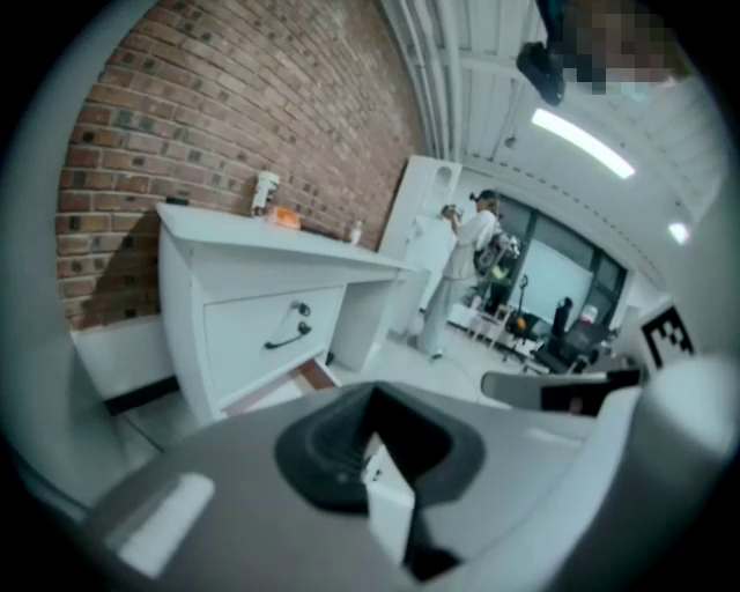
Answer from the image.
Of the desk near column 260, row 302 and the surface at column 273, row 359, is the latter farther from the camera?
yes
Of the surface at column 359, row 368 and the surface at column 266, row 371, is the latter farther from the camera?
no
Of the surface at column 433, row 209 and the surface at column 430, row 249, is the latter farther from the camera?
yes
Of the surface at column 407, row 194 and the surface at column 349, row 364, is the latter farther from the camera?
no
Checking: how far is the desk near column 260, row 302 from the surface at column 433, row 209? No need to be exact.
Approximately 71 inches.
